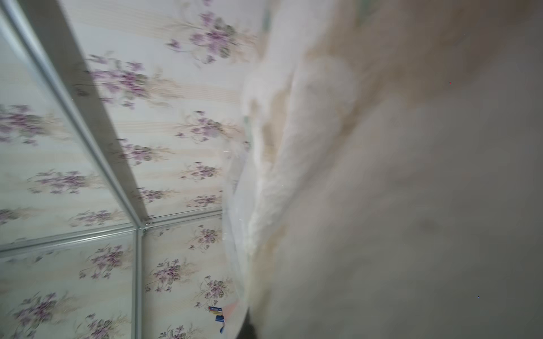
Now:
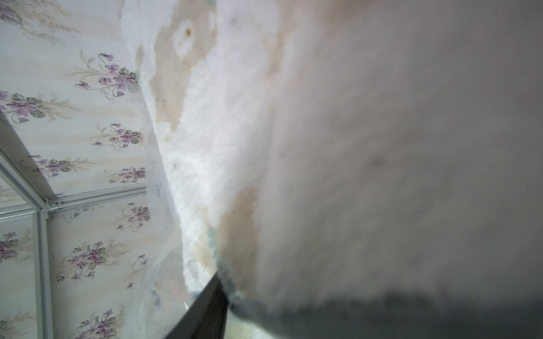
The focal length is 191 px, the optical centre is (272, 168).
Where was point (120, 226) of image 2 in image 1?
[192, 246]
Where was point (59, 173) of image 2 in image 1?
[154, 200]
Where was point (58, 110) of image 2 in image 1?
[161, 154]
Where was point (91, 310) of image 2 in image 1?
[168, 322]
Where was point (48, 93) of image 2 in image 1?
[157, 143]
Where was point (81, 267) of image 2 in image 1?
[162, 281]
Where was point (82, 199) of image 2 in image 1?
[166, 220]
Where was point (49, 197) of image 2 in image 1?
[145, 218]
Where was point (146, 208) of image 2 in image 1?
[212, 231]
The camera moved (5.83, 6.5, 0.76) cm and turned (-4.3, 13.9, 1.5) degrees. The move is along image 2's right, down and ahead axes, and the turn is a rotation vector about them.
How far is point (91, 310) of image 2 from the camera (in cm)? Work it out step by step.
In image 1: (168, 322)
Lens distortion: small, but non-square pixels can throw off triangulation
Estimated depth ≈ 63.4 cm
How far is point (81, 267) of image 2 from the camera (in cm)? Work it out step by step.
In image 1: (162, 281)
Lens distortion: small, but non-square pixels can throw off triangulation
Estimated depth ≈ 67.0 cm
